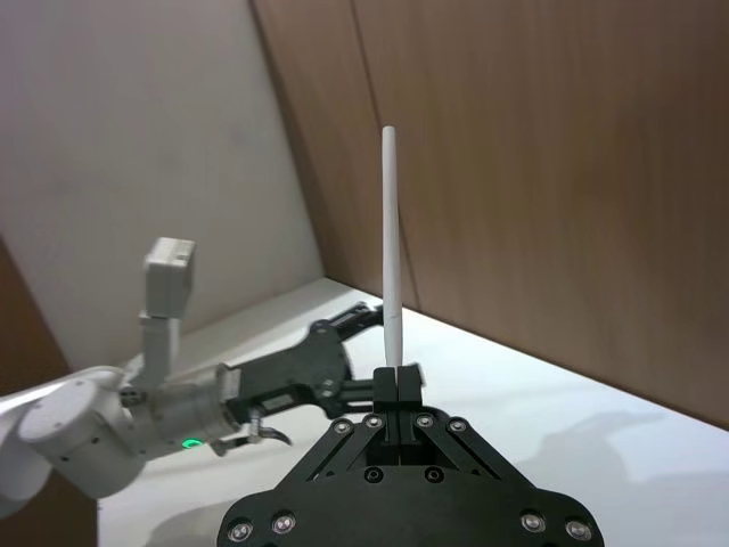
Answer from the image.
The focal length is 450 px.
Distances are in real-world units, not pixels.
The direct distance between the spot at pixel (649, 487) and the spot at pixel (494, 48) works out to 42.0 cm.
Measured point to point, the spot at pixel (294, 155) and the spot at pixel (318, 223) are 15.6 cm apart.
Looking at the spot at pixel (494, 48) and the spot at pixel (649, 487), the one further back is the spot at pixel (494, 48).
